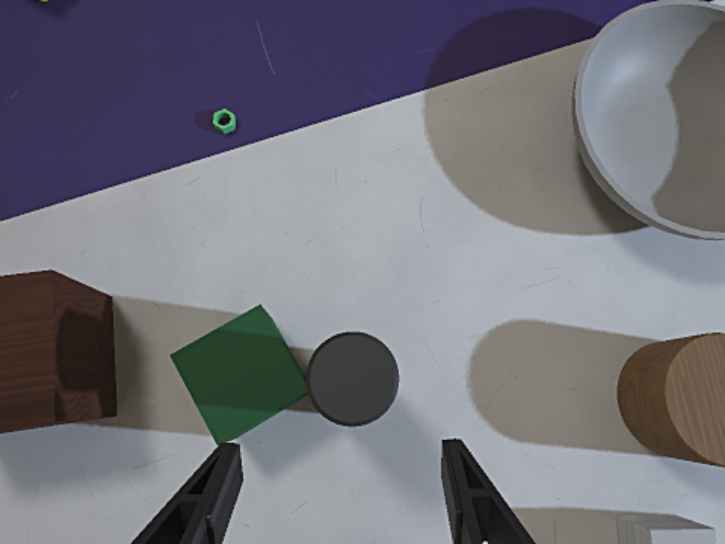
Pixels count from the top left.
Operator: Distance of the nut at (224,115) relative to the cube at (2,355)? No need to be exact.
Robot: 6 inches
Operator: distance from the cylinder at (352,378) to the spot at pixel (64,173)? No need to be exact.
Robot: 7 inches
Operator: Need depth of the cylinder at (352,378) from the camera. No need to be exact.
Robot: 6 inches
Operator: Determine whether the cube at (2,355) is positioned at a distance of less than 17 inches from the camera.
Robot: yes
